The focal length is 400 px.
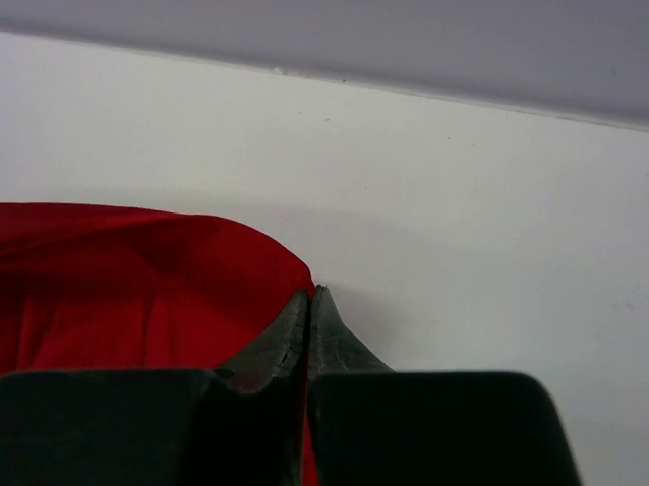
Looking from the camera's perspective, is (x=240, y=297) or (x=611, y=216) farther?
(x=611, y=216)

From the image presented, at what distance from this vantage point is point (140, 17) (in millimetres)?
361

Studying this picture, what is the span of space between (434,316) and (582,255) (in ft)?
0.354

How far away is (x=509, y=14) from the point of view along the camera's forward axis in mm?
246

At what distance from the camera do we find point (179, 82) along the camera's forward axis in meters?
0.369

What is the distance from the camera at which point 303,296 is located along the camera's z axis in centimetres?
13.3

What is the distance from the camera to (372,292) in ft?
0.910

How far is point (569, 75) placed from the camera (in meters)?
0.272

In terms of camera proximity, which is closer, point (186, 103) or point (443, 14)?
point (443, 14)

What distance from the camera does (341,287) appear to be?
28.2 centimetres

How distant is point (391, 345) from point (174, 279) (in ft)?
0.496

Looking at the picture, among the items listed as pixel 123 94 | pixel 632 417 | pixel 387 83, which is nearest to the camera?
pixel 632 417

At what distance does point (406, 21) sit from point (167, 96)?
22.0cm

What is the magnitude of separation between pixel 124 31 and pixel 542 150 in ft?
1.279

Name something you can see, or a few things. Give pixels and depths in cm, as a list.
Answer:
- cloth [121,272]: 28.0 cm

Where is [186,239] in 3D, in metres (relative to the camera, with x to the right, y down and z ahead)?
(-0.088, -0.002, 0.256)

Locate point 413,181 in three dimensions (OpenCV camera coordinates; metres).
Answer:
(0.067, -0.046, 0.302)

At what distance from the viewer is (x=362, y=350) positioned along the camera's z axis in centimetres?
8.9
